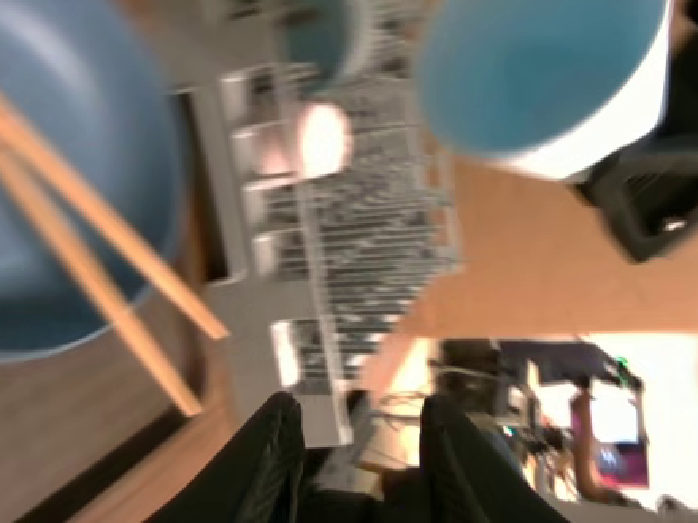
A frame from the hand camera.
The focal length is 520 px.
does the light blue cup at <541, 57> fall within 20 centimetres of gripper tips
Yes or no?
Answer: yes
